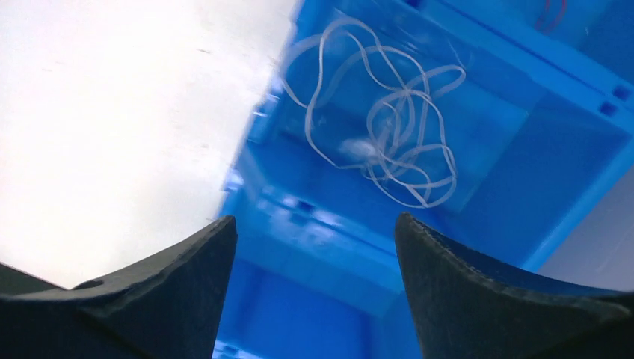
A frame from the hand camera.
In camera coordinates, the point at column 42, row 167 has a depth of 14 inches.
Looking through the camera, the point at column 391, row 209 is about 11 inches away.
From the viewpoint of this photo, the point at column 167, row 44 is 12 inches away.
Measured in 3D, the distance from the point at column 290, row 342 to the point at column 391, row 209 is 6 inches.
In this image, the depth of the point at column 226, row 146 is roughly 13 inches.
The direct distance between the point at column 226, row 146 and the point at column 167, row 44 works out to 4 inches.
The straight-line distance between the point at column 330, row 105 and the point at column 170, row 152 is 7 inches.
